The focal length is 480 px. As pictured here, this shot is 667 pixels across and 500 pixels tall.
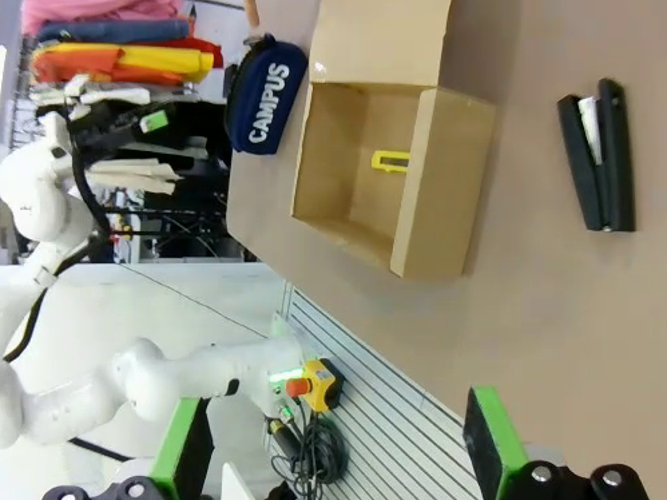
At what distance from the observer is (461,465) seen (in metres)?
0.664

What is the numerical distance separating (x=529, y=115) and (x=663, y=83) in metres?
0.139

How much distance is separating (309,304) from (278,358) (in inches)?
5.38

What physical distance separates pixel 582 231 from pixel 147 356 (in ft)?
2.702

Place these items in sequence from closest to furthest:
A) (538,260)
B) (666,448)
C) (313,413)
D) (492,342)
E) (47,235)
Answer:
(666,448) < (538,260) < (492,342) < (47,235) < (313,413)

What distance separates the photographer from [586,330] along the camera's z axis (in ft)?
1.224

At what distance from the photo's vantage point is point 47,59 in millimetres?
1556

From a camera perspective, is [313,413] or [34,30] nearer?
[313,413]

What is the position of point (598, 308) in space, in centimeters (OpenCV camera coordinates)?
(22.1, 4.7, 36.3)

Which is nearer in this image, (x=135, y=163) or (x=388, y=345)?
(x=388, y=345)

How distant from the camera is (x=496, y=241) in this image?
1.513 feet

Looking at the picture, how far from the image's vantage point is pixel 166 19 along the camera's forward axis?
1.738m

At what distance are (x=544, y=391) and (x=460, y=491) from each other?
347 mm

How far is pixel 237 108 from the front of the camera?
31.54 inches

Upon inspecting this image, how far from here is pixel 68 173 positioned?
71.3 cm

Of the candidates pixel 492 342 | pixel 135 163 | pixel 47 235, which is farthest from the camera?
pixel 135 163

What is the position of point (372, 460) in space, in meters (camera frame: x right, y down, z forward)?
(0.074, 0.397, 0.858)

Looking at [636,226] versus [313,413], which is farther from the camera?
[313,413]

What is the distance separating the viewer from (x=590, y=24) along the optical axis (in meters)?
0.353

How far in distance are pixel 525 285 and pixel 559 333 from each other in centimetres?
5.6

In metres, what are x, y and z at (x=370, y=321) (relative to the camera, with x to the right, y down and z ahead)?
(0.050, 0.095, 0.641)

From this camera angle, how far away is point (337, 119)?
628mm

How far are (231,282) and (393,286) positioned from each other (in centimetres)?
165.2
